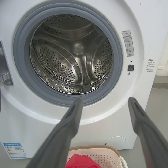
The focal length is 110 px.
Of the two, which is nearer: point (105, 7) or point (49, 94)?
point (105, 7)

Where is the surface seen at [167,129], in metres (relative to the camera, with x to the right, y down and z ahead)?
(0.573, 0.315, 0.667)

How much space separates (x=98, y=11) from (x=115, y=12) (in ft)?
0.153

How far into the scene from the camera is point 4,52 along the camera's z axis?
37.3cm

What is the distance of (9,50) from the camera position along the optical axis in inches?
14.73

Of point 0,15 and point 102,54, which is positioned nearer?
point 0,15

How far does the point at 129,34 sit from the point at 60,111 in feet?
1.200

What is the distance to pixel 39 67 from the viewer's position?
742mm

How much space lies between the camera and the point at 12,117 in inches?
17.76

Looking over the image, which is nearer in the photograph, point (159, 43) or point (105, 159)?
point (159, 43)

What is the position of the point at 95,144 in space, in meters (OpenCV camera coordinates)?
(0.055, 0.282, 0.516)

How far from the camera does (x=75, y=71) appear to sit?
772 mm

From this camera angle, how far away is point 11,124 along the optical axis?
465 millimetres

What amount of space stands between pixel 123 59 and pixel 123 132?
1.091 feet

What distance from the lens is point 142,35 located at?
0.320m

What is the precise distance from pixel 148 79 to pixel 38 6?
1.300 ft

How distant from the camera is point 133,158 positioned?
52.5cm
